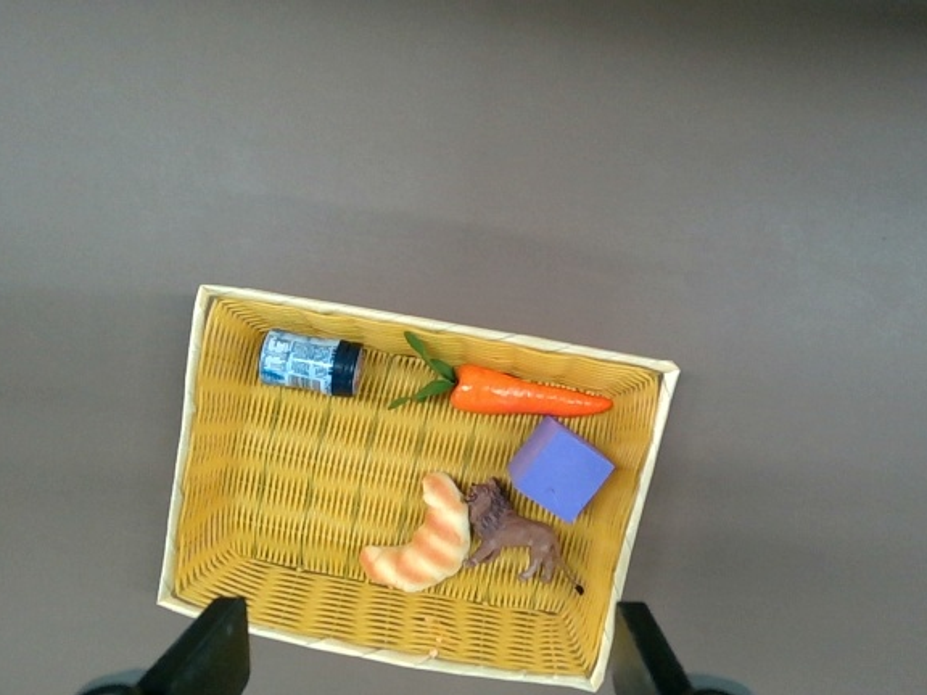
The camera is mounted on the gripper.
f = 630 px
Is the yellow basket seen at (293, 478) too wide to fit between gripper fingers that open to 60 centimeters? (yes/no)
Answer:
no
For the yellow basket seen at (293, 478) to reach the location of the croissant-shaped toy seen at (419, 563), what distances along the camera's left/right, up/down and forward/back are needed?
Answer:
11.8 centimeters right, 7.1 centimeters down and 2.7 centimeters back
